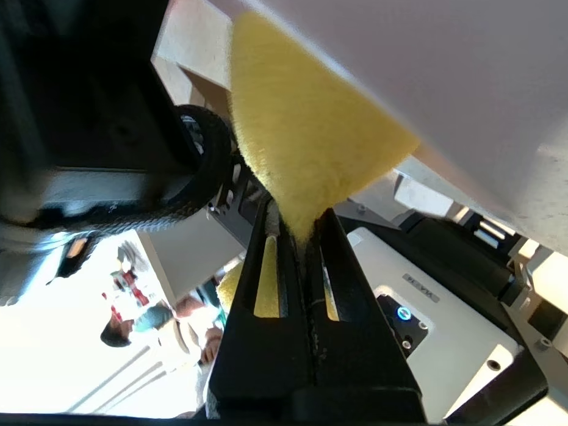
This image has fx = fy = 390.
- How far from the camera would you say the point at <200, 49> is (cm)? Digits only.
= 45.2
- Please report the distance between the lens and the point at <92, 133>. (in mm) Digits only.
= 122
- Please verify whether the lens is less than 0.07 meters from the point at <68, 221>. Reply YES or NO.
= NO
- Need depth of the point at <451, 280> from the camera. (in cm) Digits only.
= 42.6
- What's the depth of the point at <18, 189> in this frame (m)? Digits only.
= 0.134
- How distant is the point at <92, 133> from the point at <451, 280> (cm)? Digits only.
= 39.7
